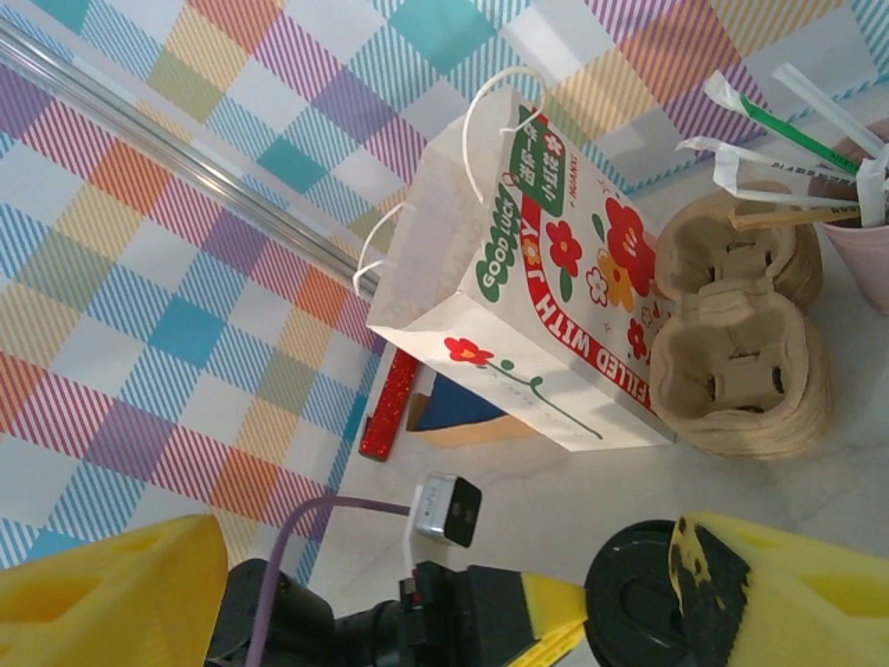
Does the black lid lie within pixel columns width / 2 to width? Yes.
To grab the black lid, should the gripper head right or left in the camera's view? Right.
